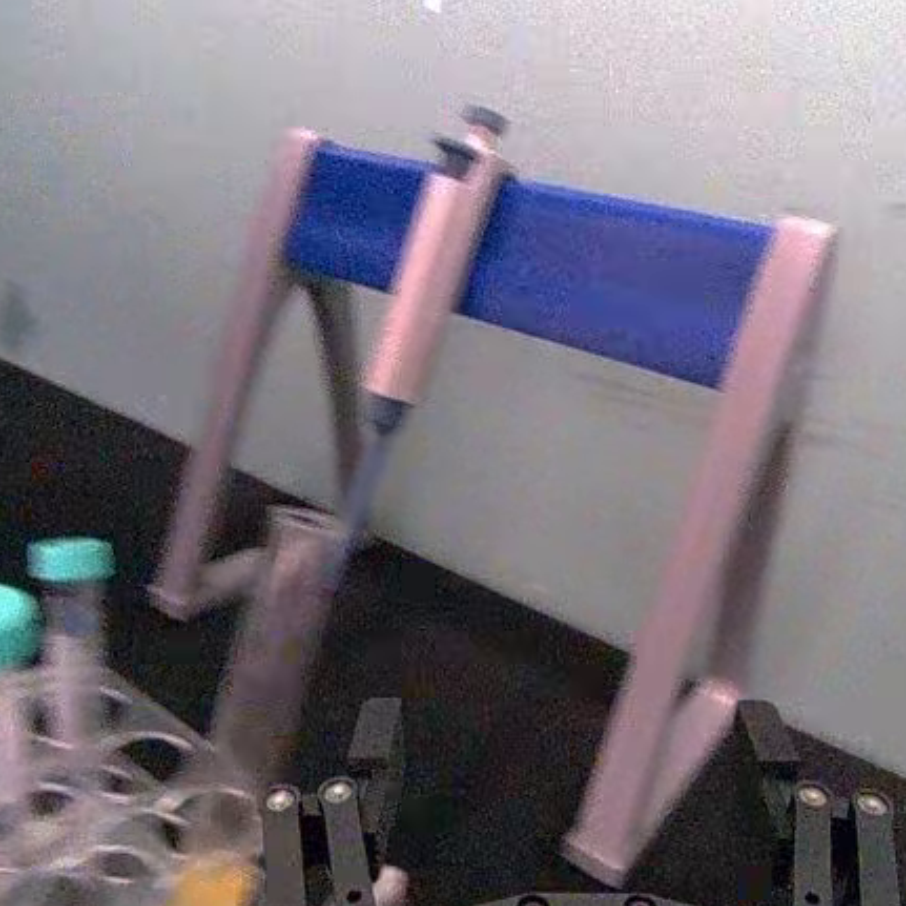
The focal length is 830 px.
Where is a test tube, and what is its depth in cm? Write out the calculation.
Position in the image: (76, 566)
Opposite edges: (68, 539), (97, 755)
Apparent size = sqrt((97 - 68)**2 + (755 - 539)**2) = 218 px
Actual size ~ 7.7 cm
Distance = focal length * actual size / apparent size = 830 * 7.7 / 218 = 29.3 cm
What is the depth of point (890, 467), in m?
0.428
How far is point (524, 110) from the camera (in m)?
0.492
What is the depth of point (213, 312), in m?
0.671
